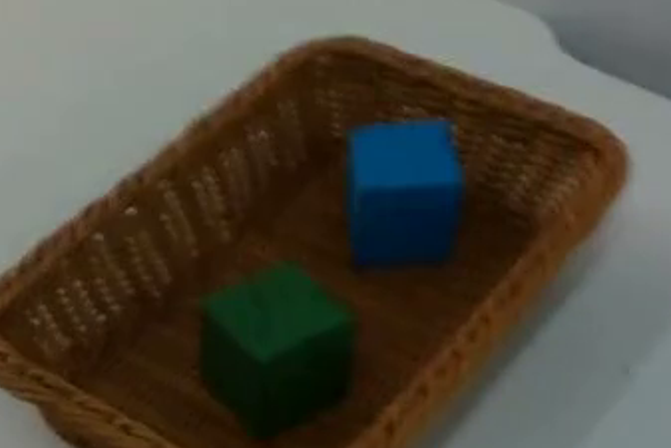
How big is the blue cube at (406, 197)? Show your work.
Real span ≈ 6.9 cm
Edge pixels: (406, 122), (406, 263)
Apparent span = 263 - 122 = 141 px
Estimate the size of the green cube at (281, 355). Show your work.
Real span ≈ 6.7 cm
Edge pixels: (245, 282), (312, 415)
Apparent span = √((312 - 245)² + (415 - 282)²) = 149 px
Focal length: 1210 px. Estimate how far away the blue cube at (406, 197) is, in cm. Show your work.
Depth = focal length · real span / apparent span = 1210 · 6.9 / 141 = 59.2 cm
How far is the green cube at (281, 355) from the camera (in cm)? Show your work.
Depth = focal length · real span / apparent span = 1210 · 6.7 / 149 = 54.4 cm
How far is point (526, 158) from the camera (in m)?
0.611
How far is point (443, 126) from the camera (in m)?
0.598
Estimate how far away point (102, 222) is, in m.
0.564
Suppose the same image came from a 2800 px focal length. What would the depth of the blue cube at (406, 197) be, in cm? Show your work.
Depth = focal length · real span / apparent span = 2800 · 6.9 / 141 = 137.0 cm
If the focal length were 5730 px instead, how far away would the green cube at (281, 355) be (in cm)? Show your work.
Depth = focal length · real span / apparent span = 5730 · 6.7 / 149 = 257.7 cm
